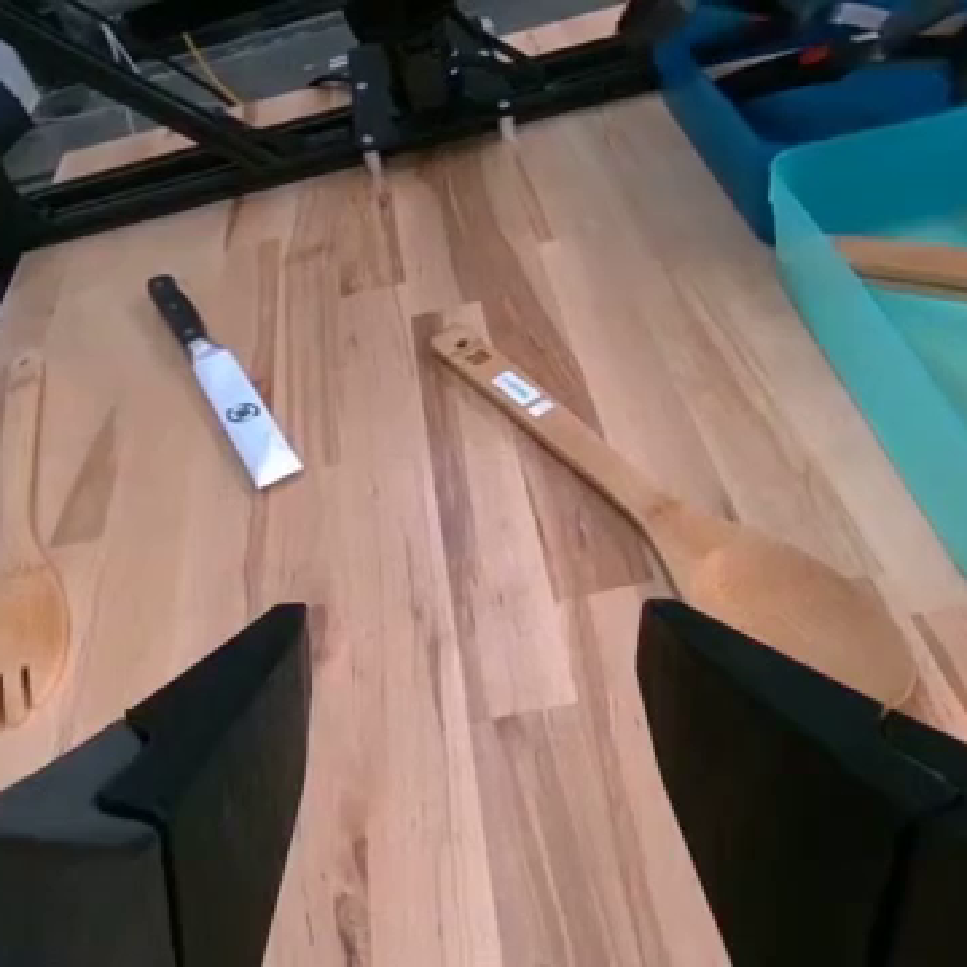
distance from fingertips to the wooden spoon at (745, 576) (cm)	28
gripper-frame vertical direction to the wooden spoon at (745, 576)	down
